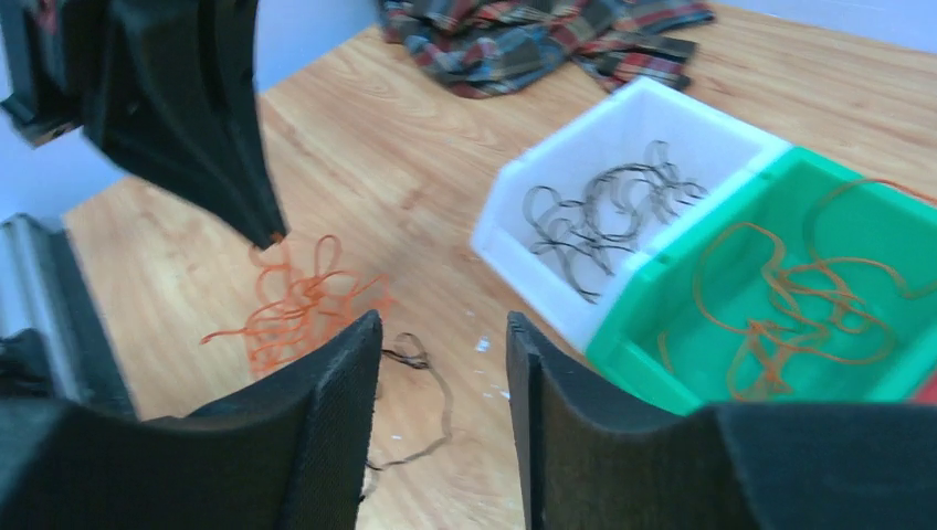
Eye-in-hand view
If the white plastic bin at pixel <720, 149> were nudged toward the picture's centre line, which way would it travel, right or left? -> left
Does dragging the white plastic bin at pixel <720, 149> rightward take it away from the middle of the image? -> yes
